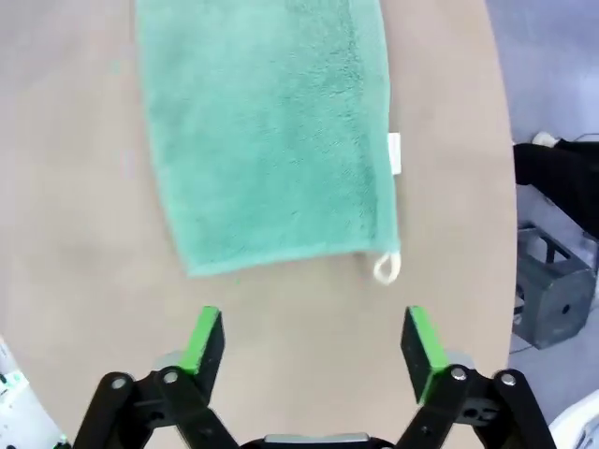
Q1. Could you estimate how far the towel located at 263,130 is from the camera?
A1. I'd estimate 23.7 cm.

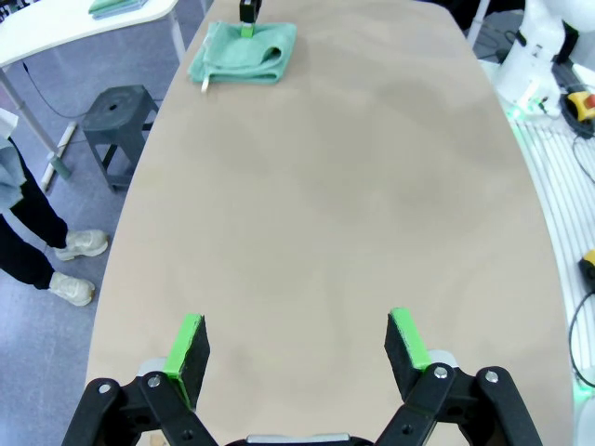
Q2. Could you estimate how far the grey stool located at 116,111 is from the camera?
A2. I'd estimate 118.6 cm.

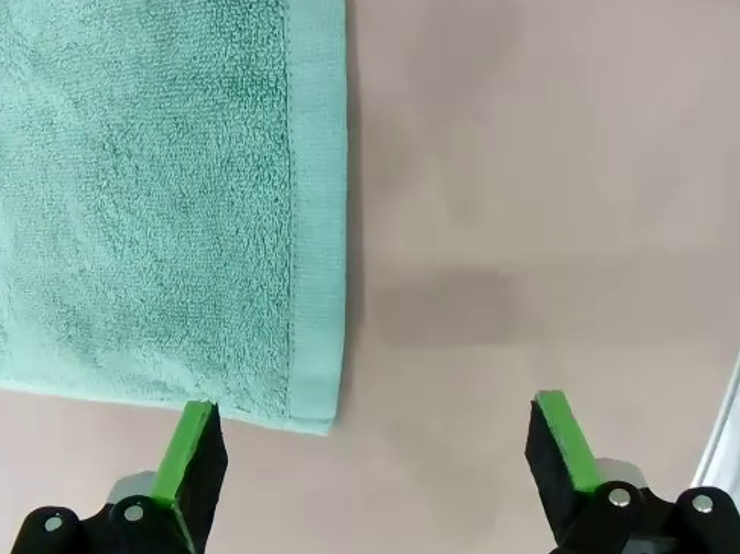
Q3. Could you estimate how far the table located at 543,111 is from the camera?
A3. I'd estimate 15.5 cm.

